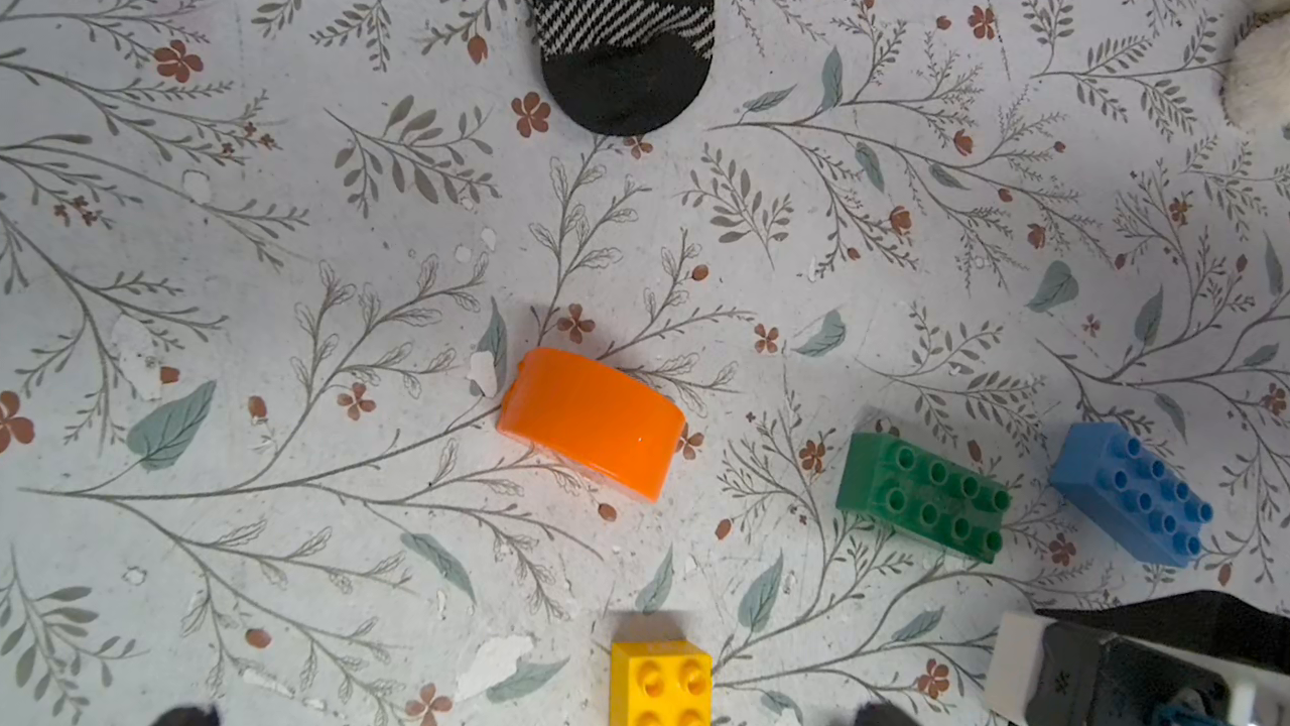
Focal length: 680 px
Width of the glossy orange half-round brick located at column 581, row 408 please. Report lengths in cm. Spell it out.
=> Three centimetres.
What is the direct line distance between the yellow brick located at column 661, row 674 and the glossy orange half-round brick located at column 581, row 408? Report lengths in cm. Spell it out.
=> Nine centimetres.
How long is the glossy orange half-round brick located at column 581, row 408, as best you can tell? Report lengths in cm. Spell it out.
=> Six centimetres.
